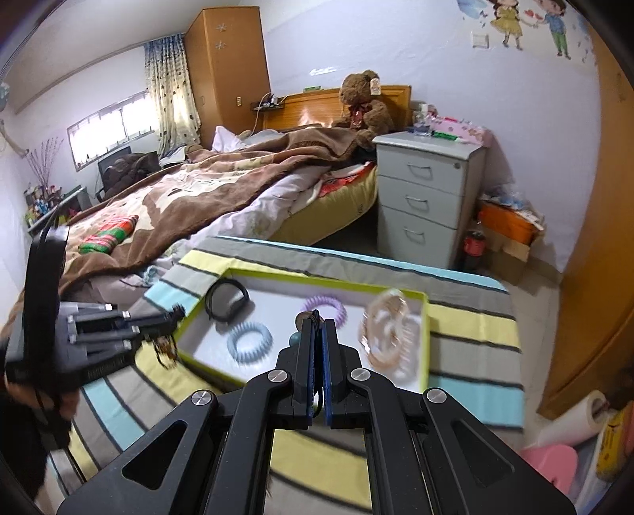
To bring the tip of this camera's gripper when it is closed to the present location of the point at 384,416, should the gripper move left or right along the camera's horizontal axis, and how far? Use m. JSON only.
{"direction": "right", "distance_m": 0.018}

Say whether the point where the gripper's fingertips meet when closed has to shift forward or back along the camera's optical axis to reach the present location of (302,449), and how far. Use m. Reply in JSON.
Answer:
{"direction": "forward", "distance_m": 0.046}

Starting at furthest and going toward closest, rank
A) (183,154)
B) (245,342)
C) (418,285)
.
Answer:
(183,154), (418,285), (245,342)

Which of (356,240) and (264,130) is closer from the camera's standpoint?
(356,240)

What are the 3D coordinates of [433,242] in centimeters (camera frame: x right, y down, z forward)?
(49.9, -10.0, 94.3)

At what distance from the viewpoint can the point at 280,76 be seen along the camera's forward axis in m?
1.679

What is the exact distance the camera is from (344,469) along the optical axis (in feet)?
0.511

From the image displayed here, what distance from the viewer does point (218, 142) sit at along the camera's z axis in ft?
5.873

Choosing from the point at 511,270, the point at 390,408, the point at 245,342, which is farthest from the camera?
the point at 511,270

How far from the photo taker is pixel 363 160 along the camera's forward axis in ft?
3.490

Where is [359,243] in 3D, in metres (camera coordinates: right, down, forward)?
(0.233, -0.123, 1.286)

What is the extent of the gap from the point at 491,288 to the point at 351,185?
30.61 inches

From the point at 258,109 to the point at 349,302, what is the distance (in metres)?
2.177

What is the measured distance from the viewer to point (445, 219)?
2.775ft

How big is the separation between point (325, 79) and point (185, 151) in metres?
1.594

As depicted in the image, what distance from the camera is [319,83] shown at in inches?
57.31

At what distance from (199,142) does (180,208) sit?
210.6 centimetres

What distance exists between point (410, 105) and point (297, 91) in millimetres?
1056

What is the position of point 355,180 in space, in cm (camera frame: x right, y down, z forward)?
(16.9, -36.3, 98.2)

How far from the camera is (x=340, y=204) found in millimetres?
953

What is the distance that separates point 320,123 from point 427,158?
3.591 ft

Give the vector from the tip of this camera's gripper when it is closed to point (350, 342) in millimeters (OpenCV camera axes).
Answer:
(38, 50, 134)

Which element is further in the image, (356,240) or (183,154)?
(183,154)

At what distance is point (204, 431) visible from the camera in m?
0.052

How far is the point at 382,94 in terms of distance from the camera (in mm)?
1069

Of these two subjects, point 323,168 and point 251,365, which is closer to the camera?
point 251,365

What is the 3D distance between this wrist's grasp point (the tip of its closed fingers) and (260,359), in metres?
0.157
